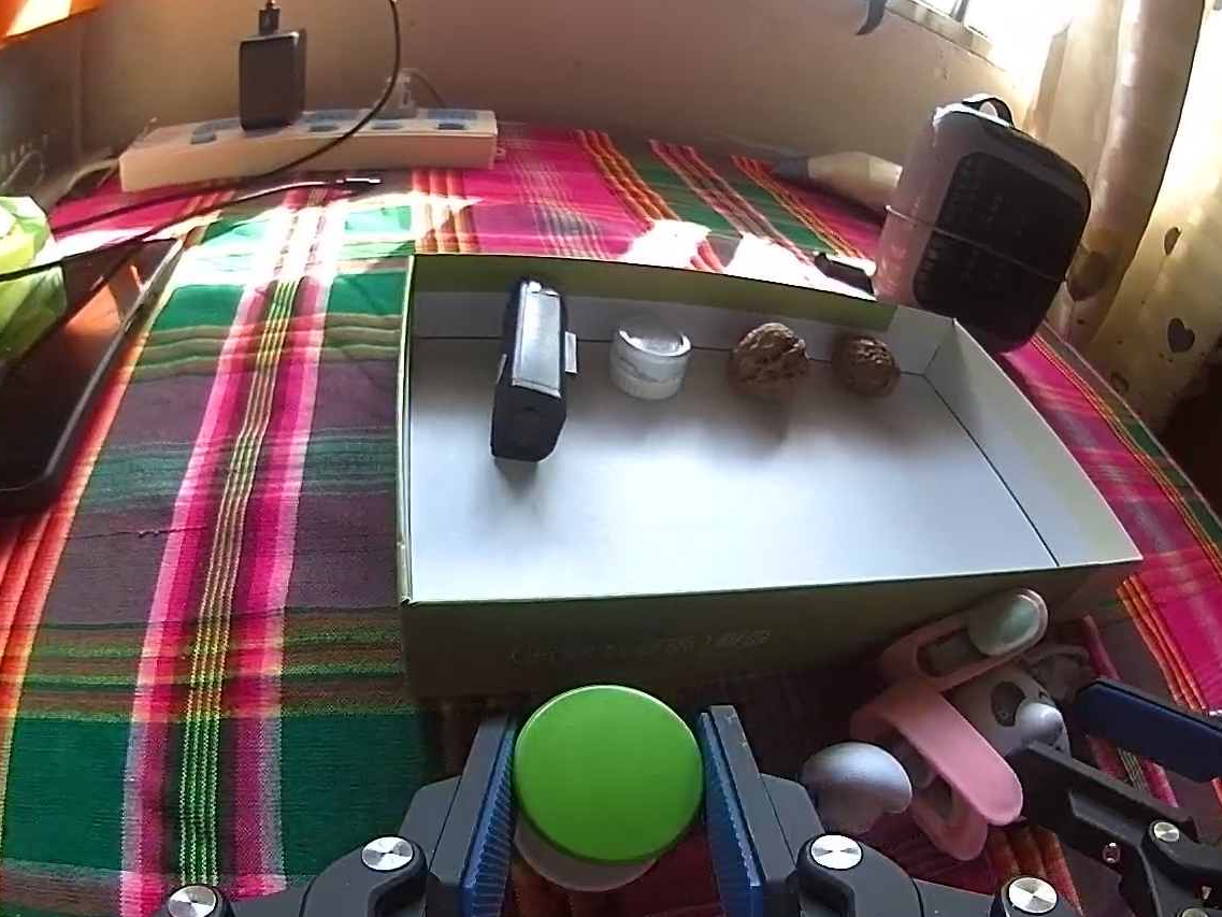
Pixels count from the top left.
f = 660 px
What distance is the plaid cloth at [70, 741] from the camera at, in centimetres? 11.1 cm.
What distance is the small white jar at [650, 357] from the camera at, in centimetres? 21.3 cm.
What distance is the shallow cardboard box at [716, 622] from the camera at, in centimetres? 13.9 cm.
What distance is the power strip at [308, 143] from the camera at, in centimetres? 31.2 cm.
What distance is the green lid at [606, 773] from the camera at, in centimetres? 9.9 cm.
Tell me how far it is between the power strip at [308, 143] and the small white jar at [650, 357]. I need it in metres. 0.285 m.
